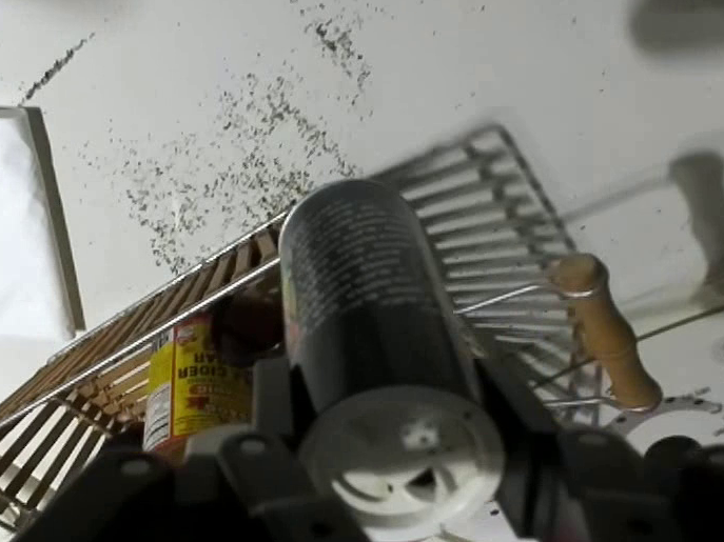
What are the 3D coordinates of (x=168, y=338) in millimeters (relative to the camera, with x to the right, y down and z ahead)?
(-118, 41, 458)

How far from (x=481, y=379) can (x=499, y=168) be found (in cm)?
32.9

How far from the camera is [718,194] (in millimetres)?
518

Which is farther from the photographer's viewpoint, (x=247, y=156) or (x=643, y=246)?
(x=643, y=246)

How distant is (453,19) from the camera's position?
413 millimetres

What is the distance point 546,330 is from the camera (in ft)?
1.880

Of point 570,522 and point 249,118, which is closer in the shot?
point 570,522

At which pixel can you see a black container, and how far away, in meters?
(354, 293), 0.178 meters

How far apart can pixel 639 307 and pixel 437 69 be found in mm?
247

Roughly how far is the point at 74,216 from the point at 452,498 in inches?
14.05

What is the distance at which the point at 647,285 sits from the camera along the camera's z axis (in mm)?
561

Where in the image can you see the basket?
[44,423]

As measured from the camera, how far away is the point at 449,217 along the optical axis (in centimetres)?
49.5

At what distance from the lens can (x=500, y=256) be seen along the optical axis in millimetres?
522

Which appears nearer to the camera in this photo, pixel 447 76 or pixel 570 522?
pixel 570 522

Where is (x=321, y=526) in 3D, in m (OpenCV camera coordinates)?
(-0.005, 0.032, 0.096)

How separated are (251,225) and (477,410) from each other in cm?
34.0

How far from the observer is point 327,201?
8.44 inches

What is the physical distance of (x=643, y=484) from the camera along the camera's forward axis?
0.121 m
